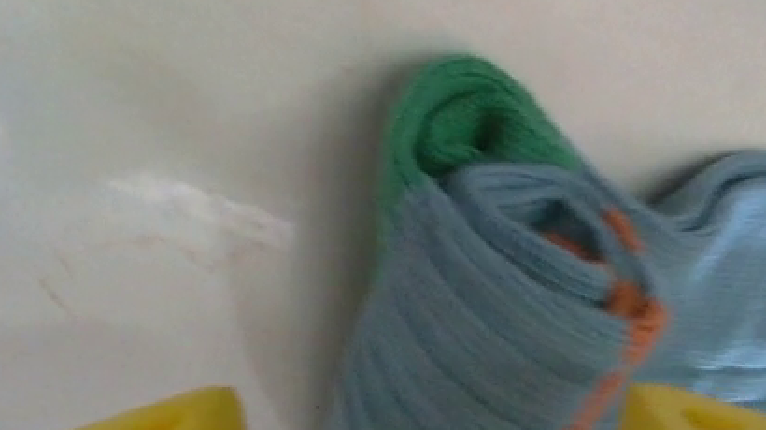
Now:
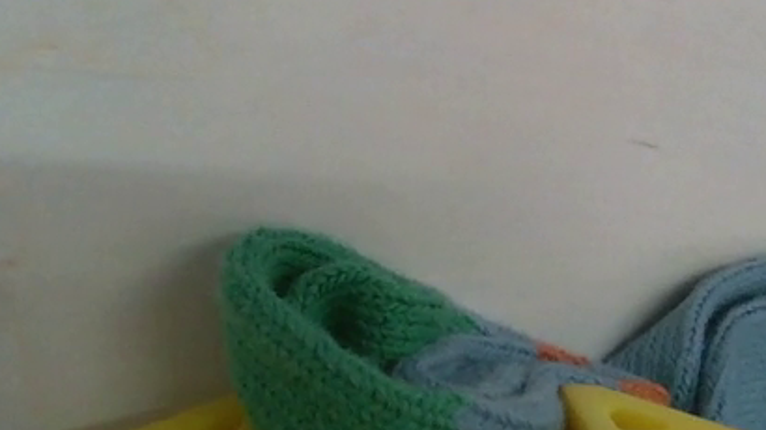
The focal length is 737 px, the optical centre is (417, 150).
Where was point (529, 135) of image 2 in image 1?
[635, 120]
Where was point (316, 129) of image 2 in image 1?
[530, 66]
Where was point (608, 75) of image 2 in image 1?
[694, 103]
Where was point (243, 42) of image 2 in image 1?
out of view
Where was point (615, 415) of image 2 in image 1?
on the gripper
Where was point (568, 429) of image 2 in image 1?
on the gripper
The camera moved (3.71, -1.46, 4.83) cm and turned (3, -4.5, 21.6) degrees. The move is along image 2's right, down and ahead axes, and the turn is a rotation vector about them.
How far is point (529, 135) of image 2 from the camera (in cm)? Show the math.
Same point in image 1: (635, 120)
Lens distortion: small
With the camera's turn undone = (635, 120) rotated by (-3, 4.5, -21.6) degrees = (677, 67)
Parallax in x = 677 - 529 = 148 px
Pixels from centre = 677 - 417 = 260 px
Depth = (focal length × move right - pixels from centre × move ahead) / parallax = (737 × 3.71 - 260 × 4.83) / 148 = (2734.27 - 1255.8) / 148 = 1478.47 / 148 = 10.0 cm
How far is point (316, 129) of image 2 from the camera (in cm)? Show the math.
Same point in image 1: (530, 66)
Lens distortion: small
With the camera's turn undone = (530, 66) rotated by (-3, 4.5, -21.6) degrees = (556, 56)
Parallax in x = 556 - 316 = 240 px
Pixels from centre = 556 - 417 = 139 px
Depth = (focal length × move right - pixels from centre × move ahead) / parallax = (737 × 3.71 - 139 × 4.83) / 240 = (2734.27 - 671.37) / 240 = 2062.9 / 240 = 8.6 cm
